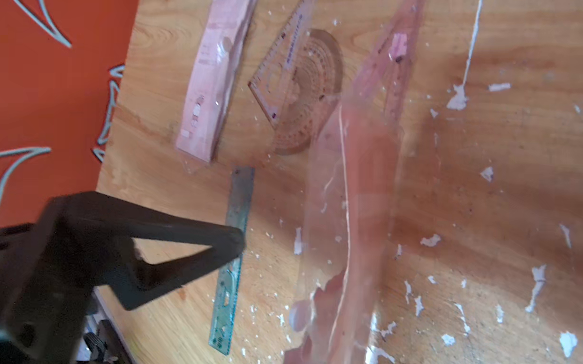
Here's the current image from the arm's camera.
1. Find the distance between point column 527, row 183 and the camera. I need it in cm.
approximately 15 cm
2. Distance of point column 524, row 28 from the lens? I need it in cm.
approximately 16 cm
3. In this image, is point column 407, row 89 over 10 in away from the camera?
no
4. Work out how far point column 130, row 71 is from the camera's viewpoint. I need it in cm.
approximately 56 cm
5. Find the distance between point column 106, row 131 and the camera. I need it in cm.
approximately 63 cm
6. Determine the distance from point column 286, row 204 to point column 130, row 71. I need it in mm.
approximately 432 mm
